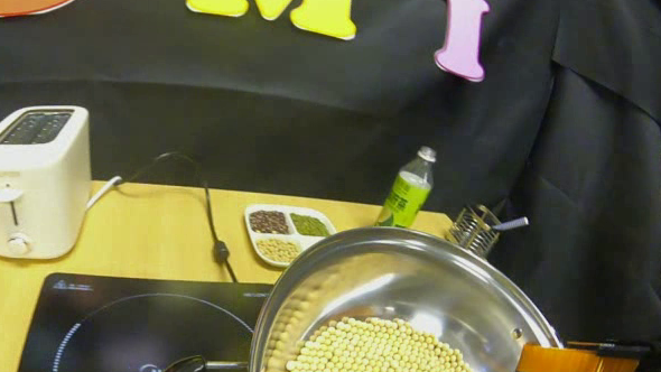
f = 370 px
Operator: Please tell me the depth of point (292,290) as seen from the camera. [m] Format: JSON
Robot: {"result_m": 0.188}
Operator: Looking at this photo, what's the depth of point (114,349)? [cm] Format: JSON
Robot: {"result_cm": 21.7}
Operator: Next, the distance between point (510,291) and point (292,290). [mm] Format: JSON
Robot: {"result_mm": 191}
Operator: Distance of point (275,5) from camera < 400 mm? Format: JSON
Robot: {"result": false}
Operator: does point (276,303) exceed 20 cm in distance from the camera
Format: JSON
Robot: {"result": false}
